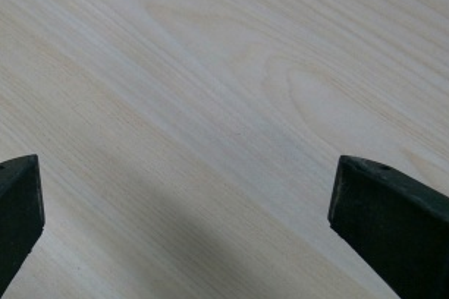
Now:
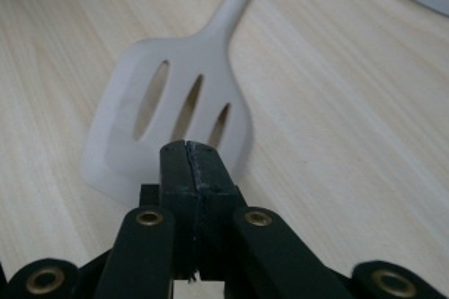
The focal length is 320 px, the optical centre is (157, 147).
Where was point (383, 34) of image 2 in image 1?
out of view
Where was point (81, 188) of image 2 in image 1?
out of view
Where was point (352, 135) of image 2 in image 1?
[36, 25]
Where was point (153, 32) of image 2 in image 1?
out of view
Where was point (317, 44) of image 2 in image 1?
out of view
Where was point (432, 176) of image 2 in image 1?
[103, 39]
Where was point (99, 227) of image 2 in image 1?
out of view
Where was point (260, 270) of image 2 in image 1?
on the gripper
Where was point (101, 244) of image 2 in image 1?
out of view
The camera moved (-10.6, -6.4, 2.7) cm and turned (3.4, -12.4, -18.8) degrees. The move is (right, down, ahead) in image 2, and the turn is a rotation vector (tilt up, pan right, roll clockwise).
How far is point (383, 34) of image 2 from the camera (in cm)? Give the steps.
Match in image 1: out of view, so can't triangulate
Depth by eye ≈ 18.0 cm
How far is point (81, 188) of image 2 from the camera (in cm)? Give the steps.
Match in image 1: out of view, so can't triangulate
Depth by eye ≈ 17.3 cm
